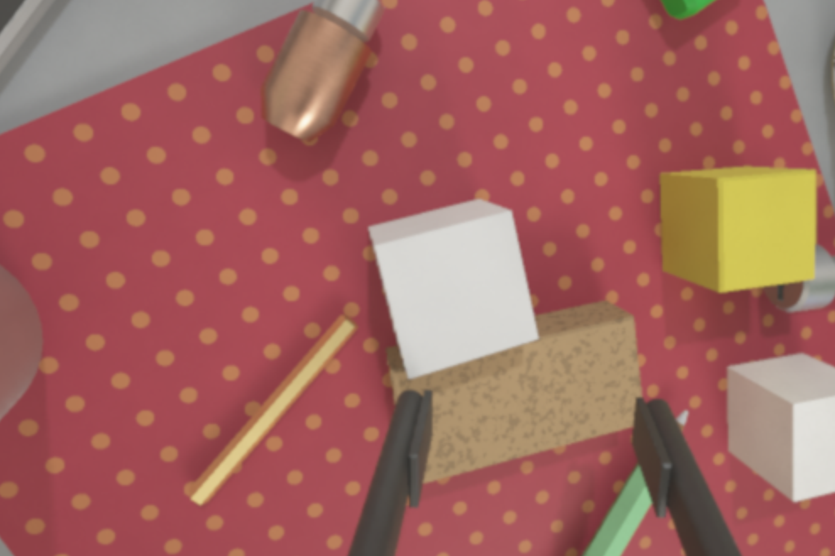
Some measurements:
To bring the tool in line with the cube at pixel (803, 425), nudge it right.
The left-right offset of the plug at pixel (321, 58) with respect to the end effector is five centimetres left.
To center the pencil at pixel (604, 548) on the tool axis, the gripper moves three centimetres right and seven centimetres down.
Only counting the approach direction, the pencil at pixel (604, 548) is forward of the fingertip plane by three centimetres.
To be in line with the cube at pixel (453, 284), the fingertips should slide two centimetres left.
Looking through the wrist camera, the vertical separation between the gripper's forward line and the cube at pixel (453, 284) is three centimetres up.
